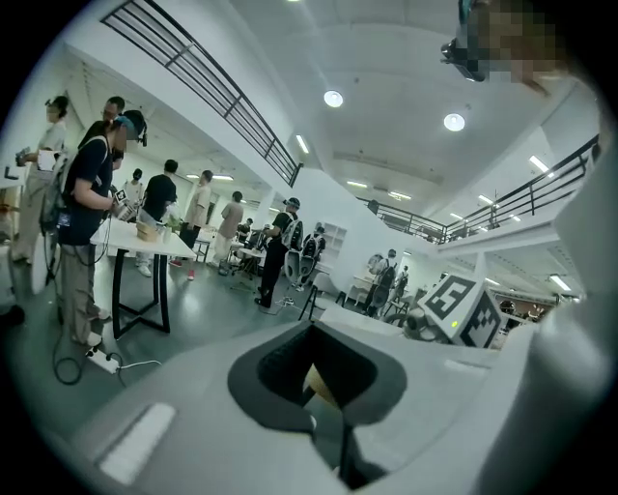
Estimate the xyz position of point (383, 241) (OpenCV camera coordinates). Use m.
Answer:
(1.959, -0.244, 3.678)

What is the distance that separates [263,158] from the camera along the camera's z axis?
3.12m

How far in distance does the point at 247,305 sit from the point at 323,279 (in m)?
1.11

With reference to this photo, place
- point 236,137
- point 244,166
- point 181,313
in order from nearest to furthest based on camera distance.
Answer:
point 181,313
point 236,137
point 244,166

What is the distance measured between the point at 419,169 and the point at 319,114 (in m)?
4.43

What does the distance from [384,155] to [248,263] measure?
20.744 ft

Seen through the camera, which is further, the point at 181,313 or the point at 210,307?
the point at 210,307

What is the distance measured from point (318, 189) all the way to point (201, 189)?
10.521 feet

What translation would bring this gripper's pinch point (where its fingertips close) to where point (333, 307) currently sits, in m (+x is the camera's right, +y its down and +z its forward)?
(0.146, 0.333, 0.827)

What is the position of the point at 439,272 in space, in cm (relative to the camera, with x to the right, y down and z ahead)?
(499.3, 84.4, 455.6)

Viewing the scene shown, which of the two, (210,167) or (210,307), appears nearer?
(210,307)

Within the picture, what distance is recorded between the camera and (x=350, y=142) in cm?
503.7

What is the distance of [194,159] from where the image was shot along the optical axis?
3.14 m

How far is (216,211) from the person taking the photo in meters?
6.13

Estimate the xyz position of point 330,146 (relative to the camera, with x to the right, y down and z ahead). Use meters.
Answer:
(0.898, -4.638, 5.710)

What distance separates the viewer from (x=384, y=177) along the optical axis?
20.459 feet

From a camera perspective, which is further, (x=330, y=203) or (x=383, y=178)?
(x=383, y=178)

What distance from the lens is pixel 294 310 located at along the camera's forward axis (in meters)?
2.23

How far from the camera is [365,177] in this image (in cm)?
689.5

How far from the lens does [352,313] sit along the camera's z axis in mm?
942

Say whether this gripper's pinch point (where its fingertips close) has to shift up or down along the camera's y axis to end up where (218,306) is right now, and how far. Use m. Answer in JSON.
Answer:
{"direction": "down", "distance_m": 0.623}

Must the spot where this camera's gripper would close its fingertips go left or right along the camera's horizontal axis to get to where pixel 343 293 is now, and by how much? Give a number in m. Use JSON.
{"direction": "right", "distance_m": 0.447}

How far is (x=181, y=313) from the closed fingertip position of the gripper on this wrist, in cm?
169.8

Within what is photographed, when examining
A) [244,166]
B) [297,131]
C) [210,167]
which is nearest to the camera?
[244,166]

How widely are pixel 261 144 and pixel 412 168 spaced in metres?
5.79

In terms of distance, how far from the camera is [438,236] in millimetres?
4366

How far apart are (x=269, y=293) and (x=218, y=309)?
74.5 centimetres
